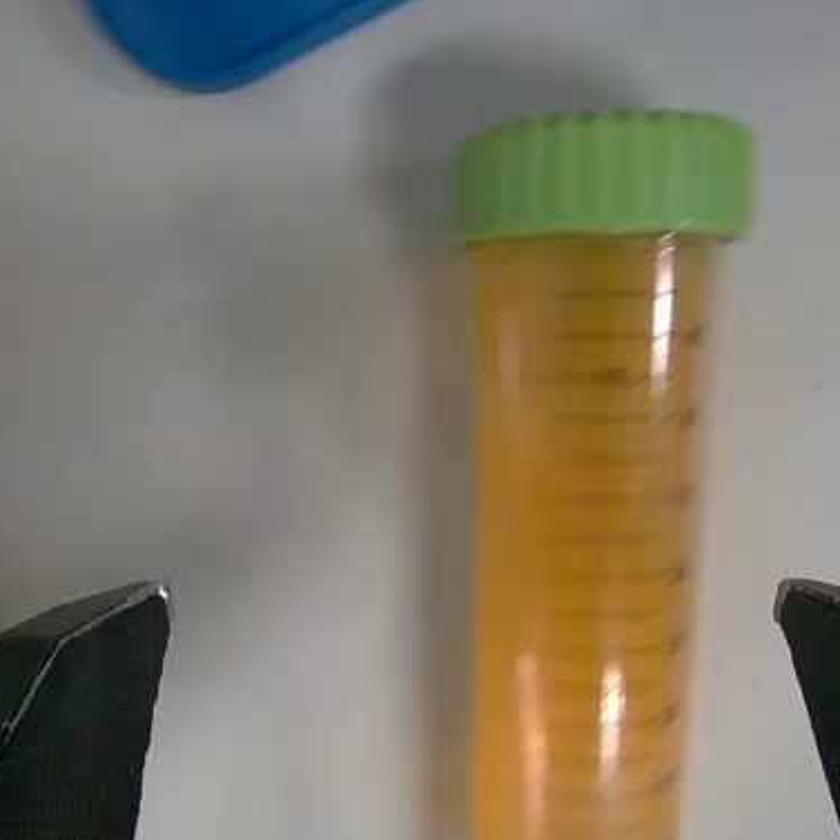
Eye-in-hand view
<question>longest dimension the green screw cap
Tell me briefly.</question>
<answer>Maybe 3.7 cm.</answer>
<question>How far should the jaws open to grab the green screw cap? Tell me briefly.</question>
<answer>Probably around 1.4 cm.</answer>
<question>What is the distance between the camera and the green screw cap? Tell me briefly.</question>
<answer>10.4 cm or so.</answer>
